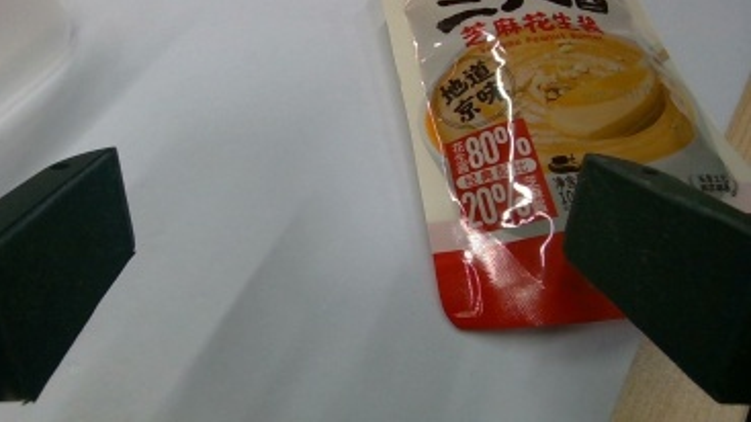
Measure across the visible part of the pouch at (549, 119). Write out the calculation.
True size ≈ 8.5 cm
Opposite edges: (414, 146), (689, 92)
Apparent size = √((689 − 414)² + (146 − 92)²) = 280 px
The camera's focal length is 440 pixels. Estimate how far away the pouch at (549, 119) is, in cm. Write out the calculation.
Distance from the camera = focal length × true size ÷ apparent size = 440 × 8.5 ÷ 280 = 13.4 cm
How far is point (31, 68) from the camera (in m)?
0.175
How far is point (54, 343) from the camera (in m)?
0.068
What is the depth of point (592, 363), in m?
0.110
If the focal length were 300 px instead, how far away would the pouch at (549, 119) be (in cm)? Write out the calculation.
Distance from the camera = focal length × true size ÷ apparent size = 300 × 8.5 ÷ 280 = 9.1 cm
